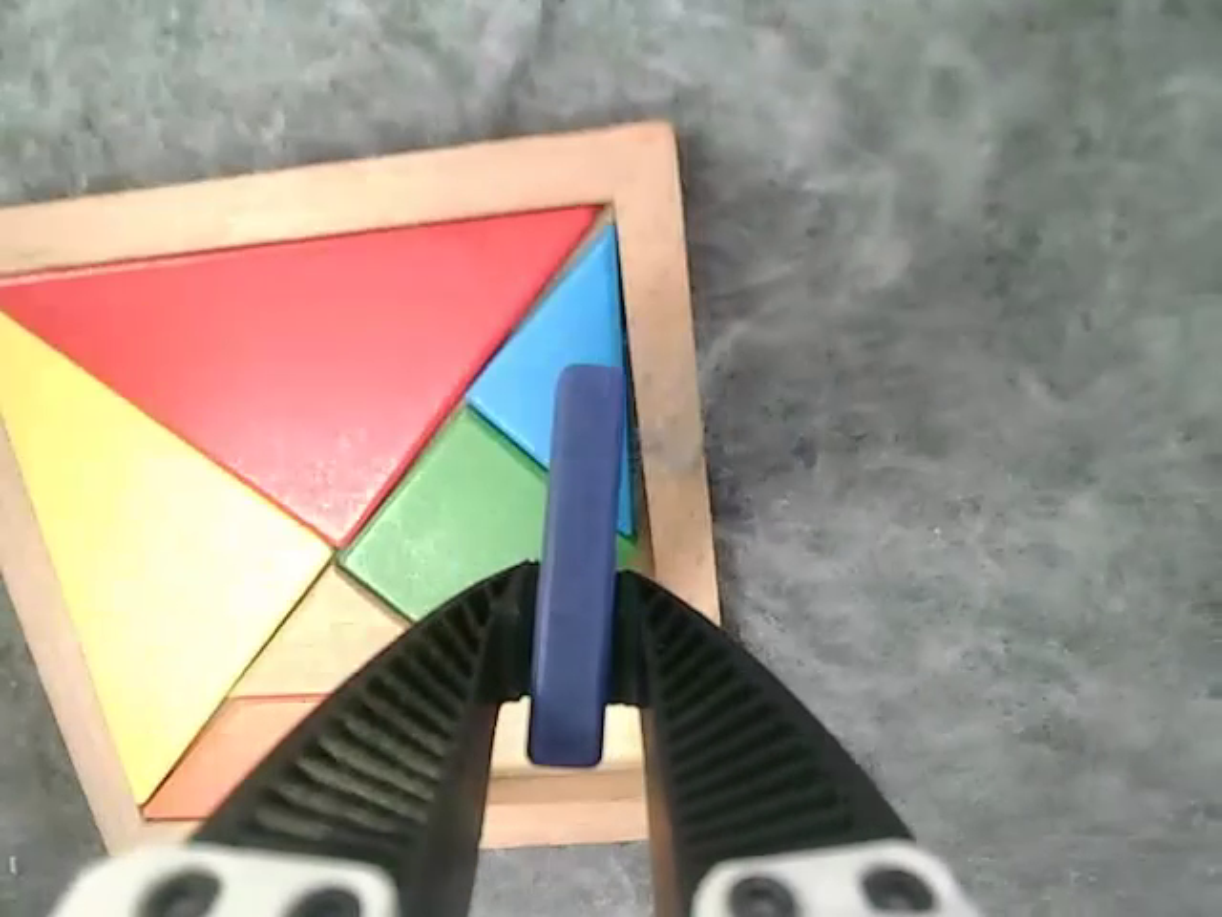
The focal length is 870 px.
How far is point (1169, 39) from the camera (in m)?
0.12
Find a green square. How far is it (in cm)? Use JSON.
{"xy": [449, 526], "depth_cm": 14.3}
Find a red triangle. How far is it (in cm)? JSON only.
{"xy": [325, 344], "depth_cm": 13.5}
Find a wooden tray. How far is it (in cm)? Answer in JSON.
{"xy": [659, 325], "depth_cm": 13.1}
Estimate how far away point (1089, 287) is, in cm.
13.4
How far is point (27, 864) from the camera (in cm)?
18.5
